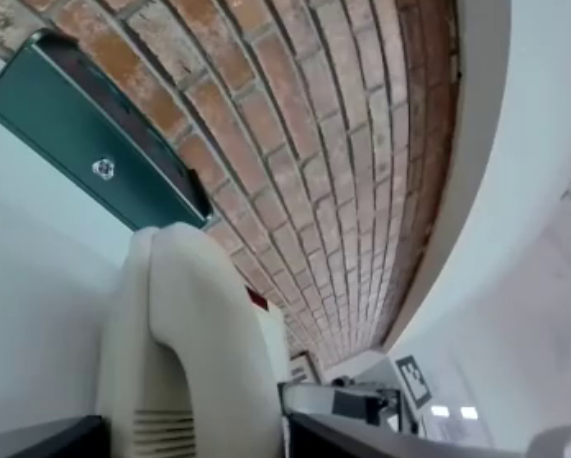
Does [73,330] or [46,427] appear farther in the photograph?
[73,330]

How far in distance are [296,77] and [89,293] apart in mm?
424

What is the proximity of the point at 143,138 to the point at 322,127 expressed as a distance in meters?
0.344

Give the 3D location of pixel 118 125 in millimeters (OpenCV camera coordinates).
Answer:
(-132, -97, 181)

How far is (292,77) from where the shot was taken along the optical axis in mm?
401

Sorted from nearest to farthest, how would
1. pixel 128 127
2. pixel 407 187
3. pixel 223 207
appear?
pixel 128 127 < pixel 223 207 < pixel 407 187

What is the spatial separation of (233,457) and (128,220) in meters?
0.240

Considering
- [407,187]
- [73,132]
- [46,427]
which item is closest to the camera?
[46,427]

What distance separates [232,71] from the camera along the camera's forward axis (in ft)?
1.140

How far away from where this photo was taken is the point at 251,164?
466mm

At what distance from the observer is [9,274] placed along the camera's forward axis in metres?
0.080

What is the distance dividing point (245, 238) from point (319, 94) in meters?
0.331

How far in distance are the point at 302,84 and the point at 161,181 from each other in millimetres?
310

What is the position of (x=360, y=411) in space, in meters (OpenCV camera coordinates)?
(0.068, 0.134, 0.166)

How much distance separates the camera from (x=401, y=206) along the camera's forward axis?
0.814 m

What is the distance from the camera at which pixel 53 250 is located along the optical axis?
0.393 ft

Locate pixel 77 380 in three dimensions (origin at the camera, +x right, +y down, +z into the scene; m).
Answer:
(-0.114, 0.082, 0.088)

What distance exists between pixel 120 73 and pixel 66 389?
1.192ft

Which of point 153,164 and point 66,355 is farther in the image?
point 153,164

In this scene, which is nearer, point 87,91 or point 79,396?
point 79,396

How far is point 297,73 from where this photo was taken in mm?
400

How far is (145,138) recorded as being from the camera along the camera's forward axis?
0.801 feet

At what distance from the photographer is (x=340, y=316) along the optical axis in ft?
4.315
